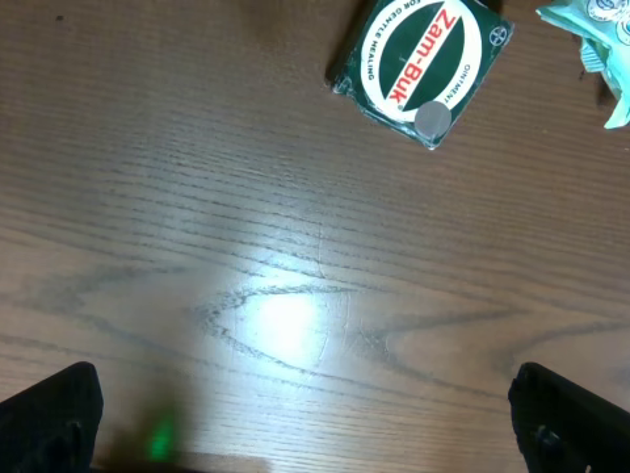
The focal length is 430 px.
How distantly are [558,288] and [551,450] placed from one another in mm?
228

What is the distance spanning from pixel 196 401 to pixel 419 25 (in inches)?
10.92

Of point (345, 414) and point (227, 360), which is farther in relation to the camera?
point (345, 414)

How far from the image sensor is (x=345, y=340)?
0.951 ft

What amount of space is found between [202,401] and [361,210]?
183 millimetres

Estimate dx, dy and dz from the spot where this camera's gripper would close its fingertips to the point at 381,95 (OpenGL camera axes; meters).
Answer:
(0.034, 0.099, -0.103)

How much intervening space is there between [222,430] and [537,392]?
28.8 centimetres

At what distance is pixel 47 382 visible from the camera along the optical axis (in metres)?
0.078

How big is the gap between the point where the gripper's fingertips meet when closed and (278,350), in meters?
0.201

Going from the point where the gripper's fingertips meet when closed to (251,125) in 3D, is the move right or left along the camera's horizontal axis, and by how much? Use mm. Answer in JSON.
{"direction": "left", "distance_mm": 30}

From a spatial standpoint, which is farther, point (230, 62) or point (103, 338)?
point (103, 338)

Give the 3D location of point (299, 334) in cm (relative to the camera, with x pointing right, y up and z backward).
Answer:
(-1.0, -6.6, -28.6)

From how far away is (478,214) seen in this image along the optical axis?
0.255 metres

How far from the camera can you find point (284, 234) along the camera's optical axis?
0.832 ft

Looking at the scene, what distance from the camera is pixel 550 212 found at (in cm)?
25.7

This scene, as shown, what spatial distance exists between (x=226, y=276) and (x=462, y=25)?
18.4cm

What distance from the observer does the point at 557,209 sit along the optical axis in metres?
0.256

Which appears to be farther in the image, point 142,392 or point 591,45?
point 142,392

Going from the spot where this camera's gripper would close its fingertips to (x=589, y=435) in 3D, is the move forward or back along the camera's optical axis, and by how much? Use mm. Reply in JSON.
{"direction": "back", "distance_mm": 24}

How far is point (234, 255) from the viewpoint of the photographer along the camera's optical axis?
10.14 inches

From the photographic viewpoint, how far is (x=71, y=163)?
0.748 ft

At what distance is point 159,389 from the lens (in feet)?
0.988

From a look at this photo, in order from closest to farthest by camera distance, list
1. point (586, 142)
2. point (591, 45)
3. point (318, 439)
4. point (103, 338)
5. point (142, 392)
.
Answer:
1. point (591, 45)
2. point (586, 142)
3. point (103, 338)
4. point (142, 392)
5. point (318, 439)

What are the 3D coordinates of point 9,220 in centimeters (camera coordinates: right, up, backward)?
(-17.7, 1.0, -24.0)

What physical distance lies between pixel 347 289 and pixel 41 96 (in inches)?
7.92

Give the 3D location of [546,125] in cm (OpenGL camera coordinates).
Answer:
(12.6, 6.0, -23.4)

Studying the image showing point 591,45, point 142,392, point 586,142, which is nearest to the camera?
point 591,45
